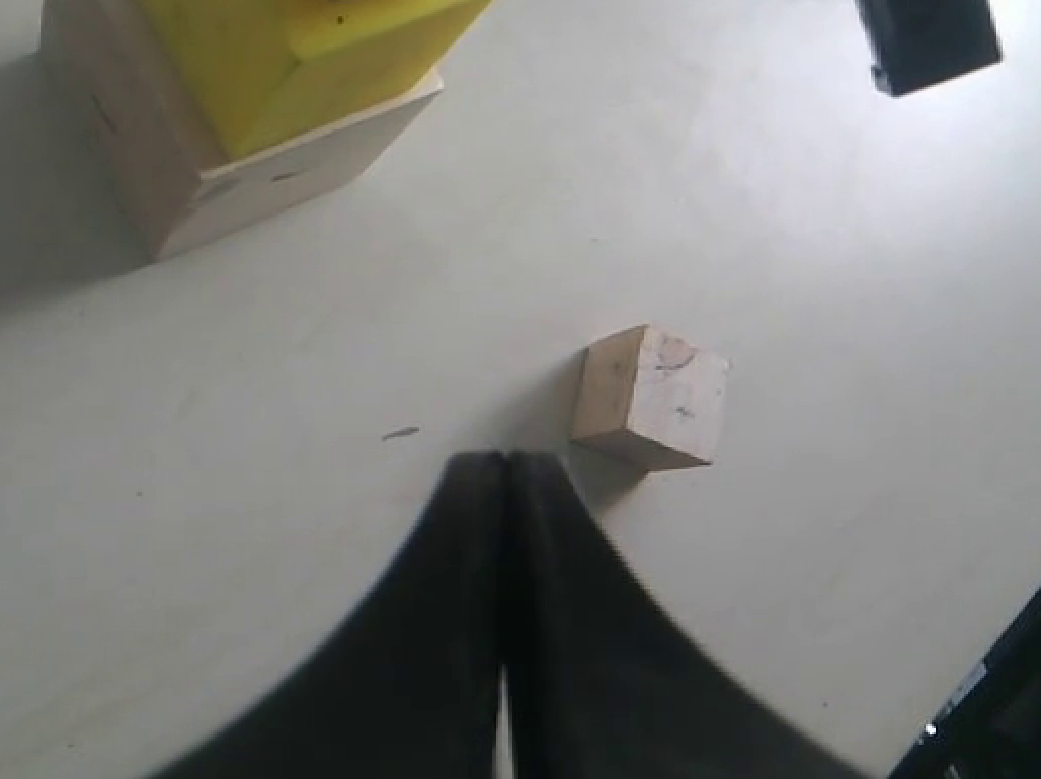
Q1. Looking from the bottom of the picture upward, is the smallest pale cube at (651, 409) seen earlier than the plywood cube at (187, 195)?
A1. yes

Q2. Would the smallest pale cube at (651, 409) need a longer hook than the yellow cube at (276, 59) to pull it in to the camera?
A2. yes

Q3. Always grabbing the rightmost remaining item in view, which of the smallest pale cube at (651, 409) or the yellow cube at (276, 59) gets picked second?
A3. the yellow cube

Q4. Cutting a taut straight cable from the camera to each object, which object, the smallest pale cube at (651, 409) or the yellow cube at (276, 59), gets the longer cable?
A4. the smallest pale cube

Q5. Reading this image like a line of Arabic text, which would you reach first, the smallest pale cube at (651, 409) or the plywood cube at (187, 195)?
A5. the smallest pale cube

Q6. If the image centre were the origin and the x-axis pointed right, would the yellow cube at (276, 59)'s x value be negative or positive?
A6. negative

